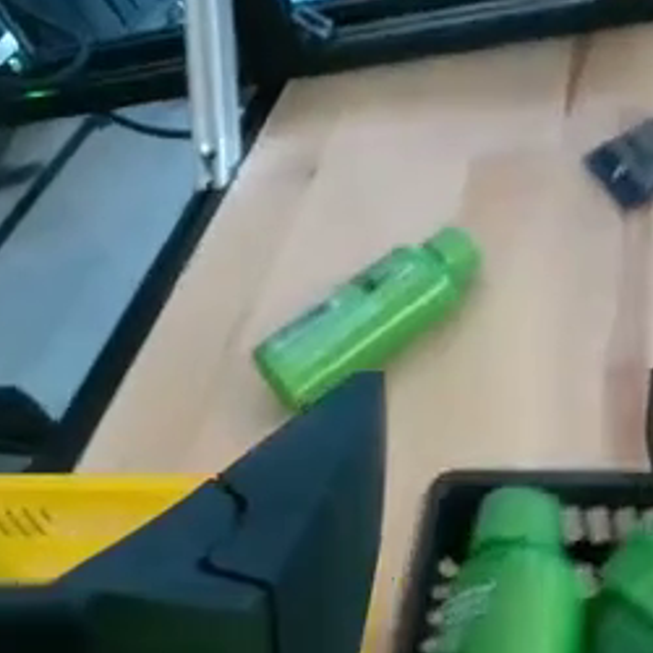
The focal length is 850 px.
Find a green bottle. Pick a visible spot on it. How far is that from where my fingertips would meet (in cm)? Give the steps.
Where the fingertips would meet: at (533, 399), depth ≈ 10.9 cm
Green bottle: at (338, 343), depth ≈ 31.8 cm
Forward = object depth - fingertip depth = 31.8 - 10.9 = 20.9 cm
Right of the fingertips ≈ -5.3 cm
Down from the fingertips ≈ 1.4 cm
Straight-line distance = sqrt(forward^2 + right^2 + down^2) = sqrt(20.9^2 + (-5.3)^2 + 1.4^2) = 21.6 cm
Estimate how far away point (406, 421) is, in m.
0.309
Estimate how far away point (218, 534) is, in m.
0.064
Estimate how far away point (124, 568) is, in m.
0.059
